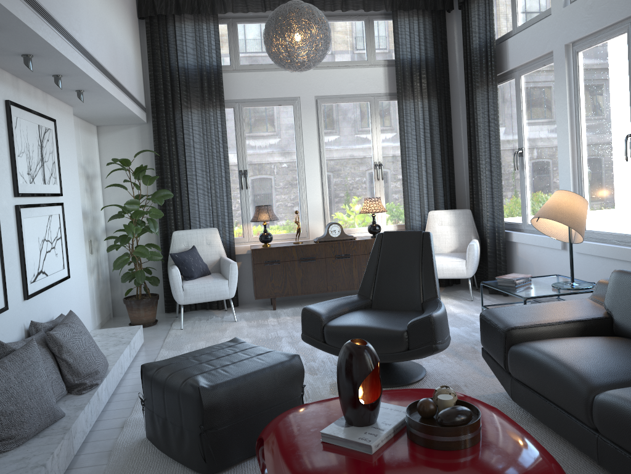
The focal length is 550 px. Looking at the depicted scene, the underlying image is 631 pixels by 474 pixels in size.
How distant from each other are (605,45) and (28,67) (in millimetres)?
3613

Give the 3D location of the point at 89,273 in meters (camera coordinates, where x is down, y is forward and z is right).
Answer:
(0.51, 4.72, -1.95)

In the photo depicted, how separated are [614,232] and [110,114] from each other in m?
4.07

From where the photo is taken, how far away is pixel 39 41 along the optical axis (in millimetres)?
2487

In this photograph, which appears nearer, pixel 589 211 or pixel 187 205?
pixel 589 211

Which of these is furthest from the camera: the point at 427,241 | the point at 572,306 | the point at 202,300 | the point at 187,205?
the point at 187,205

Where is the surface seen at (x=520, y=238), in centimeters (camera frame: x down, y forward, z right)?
(21, 491, 184)

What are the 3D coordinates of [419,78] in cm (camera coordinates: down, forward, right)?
(-142, 571, 109)

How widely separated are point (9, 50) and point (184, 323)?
9.59 feet

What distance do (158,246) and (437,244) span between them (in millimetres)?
2770

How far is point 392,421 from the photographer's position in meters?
1.85

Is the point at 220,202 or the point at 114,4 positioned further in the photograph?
the point at 220,202

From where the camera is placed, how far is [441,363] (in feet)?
11.1

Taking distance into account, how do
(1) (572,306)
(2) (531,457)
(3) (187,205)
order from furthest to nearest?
(3) (187,205) → (1) (572,306) → (2) (531,457)

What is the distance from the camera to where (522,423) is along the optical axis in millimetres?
2489

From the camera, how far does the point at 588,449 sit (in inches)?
81.5

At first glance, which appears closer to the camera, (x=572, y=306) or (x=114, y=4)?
(x=572, y=306)

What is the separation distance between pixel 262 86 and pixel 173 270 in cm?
211

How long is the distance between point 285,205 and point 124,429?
10.7 ft

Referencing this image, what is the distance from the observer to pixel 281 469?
1687mm

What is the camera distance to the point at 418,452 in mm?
1681

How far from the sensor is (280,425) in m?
2.00

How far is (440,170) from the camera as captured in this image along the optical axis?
18.9 feet
